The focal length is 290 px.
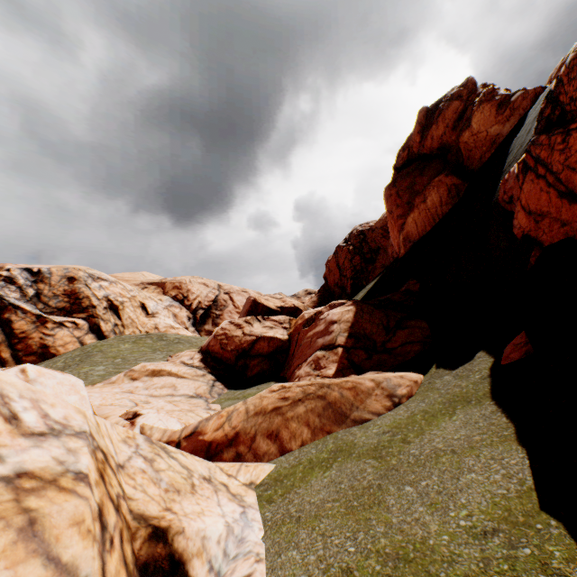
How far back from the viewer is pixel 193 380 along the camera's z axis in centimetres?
1677

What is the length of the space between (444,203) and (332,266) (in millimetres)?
28108

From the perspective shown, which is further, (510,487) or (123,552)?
(510,487)

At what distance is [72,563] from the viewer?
2115 mm

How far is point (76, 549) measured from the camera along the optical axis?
85.8 inches

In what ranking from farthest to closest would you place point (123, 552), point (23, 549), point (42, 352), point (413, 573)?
point (42, 352), point (413, 573), point (123, 552), point (23, 549)

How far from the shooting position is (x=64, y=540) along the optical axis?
2.14 metres

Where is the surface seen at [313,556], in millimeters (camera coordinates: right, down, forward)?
(348, 3770, 4055)

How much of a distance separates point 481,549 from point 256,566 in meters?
2.96

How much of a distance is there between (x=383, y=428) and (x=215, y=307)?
6379cm

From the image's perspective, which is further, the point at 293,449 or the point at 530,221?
the point at 530,221

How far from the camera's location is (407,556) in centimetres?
362

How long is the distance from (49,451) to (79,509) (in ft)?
2.15

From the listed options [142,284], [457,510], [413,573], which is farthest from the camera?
[142,284]

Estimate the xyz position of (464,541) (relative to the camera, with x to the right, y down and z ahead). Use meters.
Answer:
(2.23, 3.20, 3.65)

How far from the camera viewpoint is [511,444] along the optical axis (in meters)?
4.89

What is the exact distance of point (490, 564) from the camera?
3277 mm

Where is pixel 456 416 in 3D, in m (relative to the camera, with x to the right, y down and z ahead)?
(3.68, 2.79, 6.32)

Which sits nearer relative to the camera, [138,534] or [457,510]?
[138,534]

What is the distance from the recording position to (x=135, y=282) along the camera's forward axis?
62.9 metres

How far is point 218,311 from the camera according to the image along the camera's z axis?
67562 millimetres

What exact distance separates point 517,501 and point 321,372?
334 inches

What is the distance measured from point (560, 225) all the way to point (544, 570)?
775 centimetres
